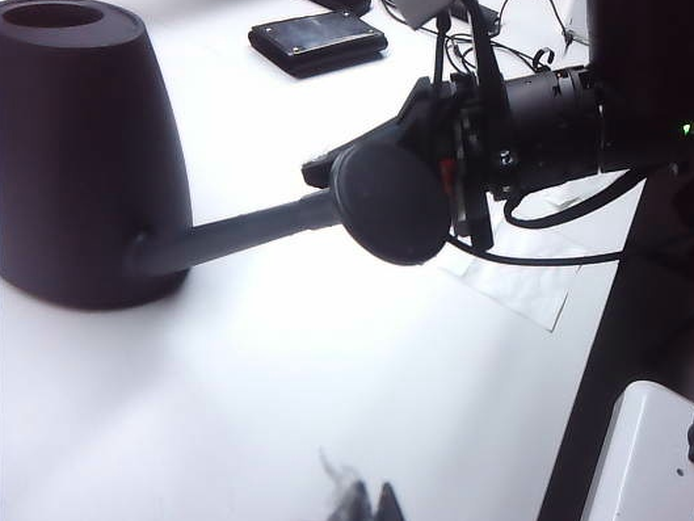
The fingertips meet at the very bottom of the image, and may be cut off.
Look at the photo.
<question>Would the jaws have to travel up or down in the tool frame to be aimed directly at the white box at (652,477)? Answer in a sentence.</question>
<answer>Shift down.</answer>
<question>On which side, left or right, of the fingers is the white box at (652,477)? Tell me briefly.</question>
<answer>right</answer>
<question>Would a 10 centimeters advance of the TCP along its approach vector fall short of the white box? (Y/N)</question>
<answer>Y</answer>
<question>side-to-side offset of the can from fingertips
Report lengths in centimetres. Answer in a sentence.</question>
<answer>It's 19.1 centimeters to the left.</answer>
